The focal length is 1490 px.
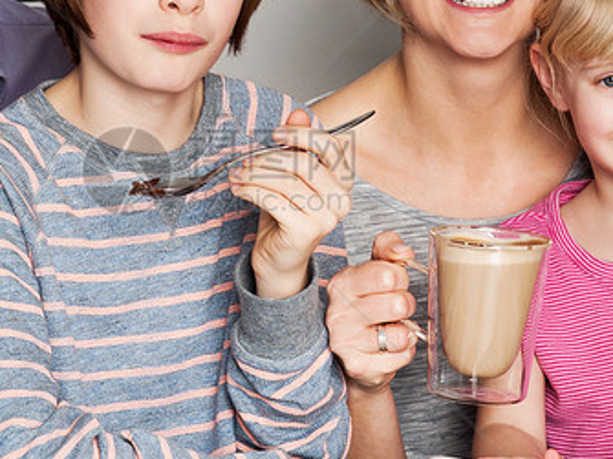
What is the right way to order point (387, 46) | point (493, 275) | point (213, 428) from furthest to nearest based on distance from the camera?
point (387, 46) → point (213, 428) → point (493, 275)

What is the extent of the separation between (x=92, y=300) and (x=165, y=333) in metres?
0.09

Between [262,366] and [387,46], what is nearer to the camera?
[262,366]

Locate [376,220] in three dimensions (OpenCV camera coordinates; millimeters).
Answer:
(95, -13, 2051)

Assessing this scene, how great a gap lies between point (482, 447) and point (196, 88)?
551 mm

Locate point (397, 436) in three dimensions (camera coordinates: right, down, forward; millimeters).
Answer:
(111, 252, 1844)

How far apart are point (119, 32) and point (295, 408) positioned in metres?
0.46

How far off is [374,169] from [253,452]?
596 millimetres

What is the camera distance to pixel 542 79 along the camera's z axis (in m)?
1.97

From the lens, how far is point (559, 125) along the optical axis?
2.08 m

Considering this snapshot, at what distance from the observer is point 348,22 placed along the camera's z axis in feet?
8.25

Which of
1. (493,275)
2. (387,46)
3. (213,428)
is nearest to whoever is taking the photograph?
(493,275)

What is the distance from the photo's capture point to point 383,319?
1652 millimetres

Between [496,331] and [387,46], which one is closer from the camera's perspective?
[496,331]

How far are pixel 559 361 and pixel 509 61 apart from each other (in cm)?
43

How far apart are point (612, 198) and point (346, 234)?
364mm

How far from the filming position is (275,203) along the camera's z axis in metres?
1.54

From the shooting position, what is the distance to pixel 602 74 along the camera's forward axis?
184 cm

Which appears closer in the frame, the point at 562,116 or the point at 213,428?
the point at 213,428

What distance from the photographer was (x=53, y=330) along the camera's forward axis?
1638mm

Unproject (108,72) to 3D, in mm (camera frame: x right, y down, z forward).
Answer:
(-228, -181, 1703)

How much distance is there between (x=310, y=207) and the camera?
1550 millimetres

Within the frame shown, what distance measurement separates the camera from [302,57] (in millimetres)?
2512
